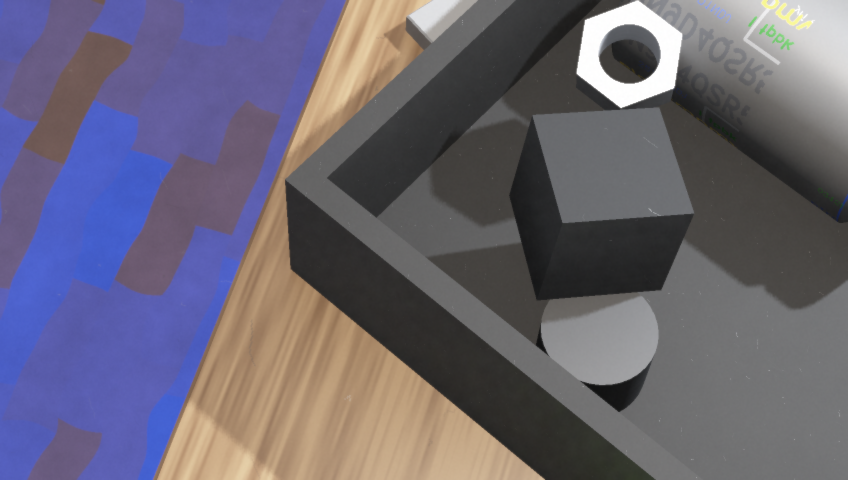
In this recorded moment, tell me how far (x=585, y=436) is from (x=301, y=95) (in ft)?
2.918

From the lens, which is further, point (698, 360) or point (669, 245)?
point (698, 360)

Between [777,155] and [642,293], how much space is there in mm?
79

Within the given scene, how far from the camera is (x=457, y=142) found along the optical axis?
0.774 meters

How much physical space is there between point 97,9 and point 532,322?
891 millimetres

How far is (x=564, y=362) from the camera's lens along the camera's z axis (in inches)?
27.20

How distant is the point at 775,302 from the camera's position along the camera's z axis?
2.442 feet

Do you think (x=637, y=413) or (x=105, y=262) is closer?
(x=637, y=413)

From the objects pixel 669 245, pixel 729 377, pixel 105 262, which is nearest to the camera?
pixel 669 245

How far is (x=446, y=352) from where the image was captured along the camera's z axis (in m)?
0.687

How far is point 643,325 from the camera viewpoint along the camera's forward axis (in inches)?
27.54

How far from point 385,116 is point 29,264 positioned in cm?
78.6

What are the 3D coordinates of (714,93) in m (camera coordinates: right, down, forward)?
(0.118, -0.059, 0.731)

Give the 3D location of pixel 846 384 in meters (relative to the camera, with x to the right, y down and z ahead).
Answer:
(0.171, 0.058, 0.728)

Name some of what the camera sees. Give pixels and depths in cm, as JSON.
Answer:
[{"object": "cube", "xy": [599, 203], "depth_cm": 66.4}]

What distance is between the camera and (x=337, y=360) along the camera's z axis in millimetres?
728

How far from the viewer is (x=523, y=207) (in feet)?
2.316

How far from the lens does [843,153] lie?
0.707 m
